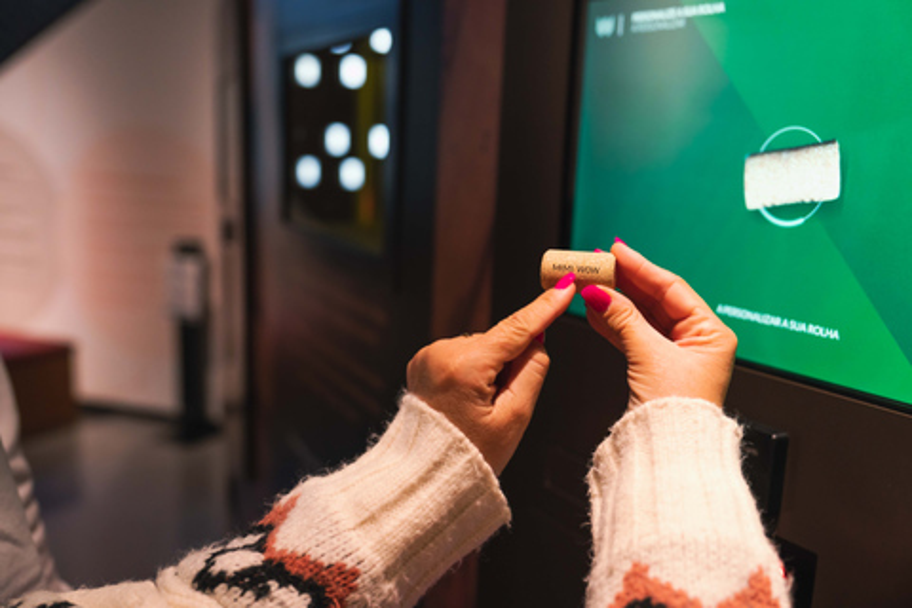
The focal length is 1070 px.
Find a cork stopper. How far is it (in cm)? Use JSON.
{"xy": [580, 266], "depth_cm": 65.4}
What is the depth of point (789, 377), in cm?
67.1
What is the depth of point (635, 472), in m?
0.571
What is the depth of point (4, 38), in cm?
81.5
